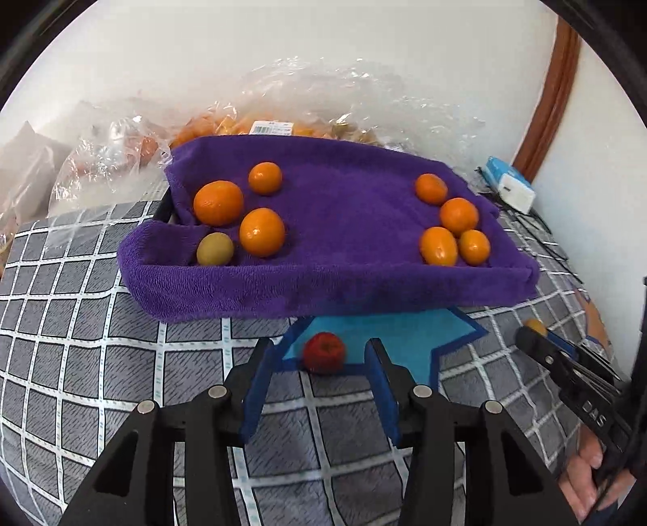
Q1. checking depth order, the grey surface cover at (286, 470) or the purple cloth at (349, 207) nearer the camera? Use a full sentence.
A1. Looking at the grey surface cover at (286, 470) and the purple cloth at (349, 207), what sits nearer the lens is the grey surface cover.

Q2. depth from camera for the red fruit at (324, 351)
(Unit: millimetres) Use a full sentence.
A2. The estimated depth of the red fruit at (324, 351) from the camera is 124 mm.

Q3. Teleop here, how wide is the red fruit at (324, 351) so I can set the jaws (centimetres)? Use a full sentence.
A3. The real-world width of the red fruit at (324, 351) is close to 2.2 cm.

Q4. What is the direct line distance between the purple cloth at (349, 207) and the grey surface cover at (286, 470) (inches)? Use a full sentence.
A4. The purple cloth at (349, 207) and the grey surface cover at (286, 470) sit about 8.4 in from each other.

